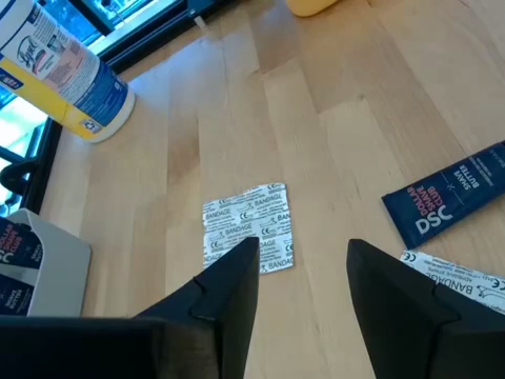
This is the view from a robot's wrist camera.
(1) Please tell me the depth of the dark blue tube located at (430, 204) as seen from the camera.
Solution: 23.4 cm.
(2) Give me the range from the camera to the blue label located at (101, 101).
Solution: 46.8 cm.
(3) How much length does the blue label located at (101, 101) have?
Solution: 7.1 cm.
